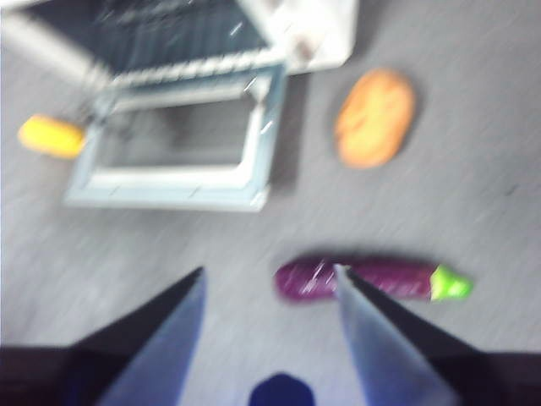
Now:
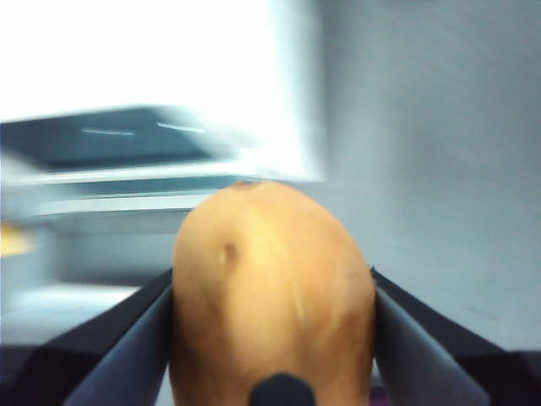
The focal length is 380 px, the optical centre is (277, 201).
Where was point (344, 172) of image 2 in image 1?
[365, 63]
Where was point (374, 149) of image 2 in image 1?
[397, 37]
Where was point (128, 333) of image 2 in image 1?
on the gripper
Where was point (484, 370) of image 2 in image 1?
on the gripper
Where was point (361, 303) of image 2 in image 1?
moved
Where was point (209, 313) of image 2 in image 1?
moved
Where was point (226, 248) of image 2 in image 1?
moved
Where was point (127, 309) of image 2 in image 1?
on the gripper
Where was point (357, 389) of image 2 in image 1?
moved
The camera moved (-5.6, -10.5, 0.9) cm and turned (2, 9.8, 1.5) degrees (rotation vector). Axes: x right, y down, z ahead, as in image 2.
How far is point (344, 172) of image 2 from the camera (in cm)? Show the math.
Same point in image 1: (365, 63)
Lens distortion: small
With the camera's turn undone = (365, 63) rotated by (-2, -9.8, -1.5) degrees = (295, 80)
Disparity in y = 80 - 172 = -92 px
Pixels from centre = 80 - 201 = -121 px
Depth = (focal length * move down - pixels from centre * move ahead) / disparity = (380 * (-10.5) - (-121) * 0.9) / (-92) = (-3990 - (-108.9)) / (-92) = -3881.1 / (-92) = 42.2 cm
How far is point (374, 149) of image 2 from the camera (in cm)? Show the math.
Same point in image 1: (397, 37)
Lens distortion: small
With the camera's turn undone = (397, 37) rotated by (-2, -9.8, -1.5) degrees = (324, 56)
Disparity in y = 56 - 149 = -93 px
Pixels from centre = 56 - 201 = -145 px
Depth = (focal length * move down - pixels from centre * move ahead) / disparity = (380 * (-10.5) - (-145) * 0.9) / (-93) = (-3990 - (-130.5)) / (-93) = -3859.5 / (-93) = 41.5 cm
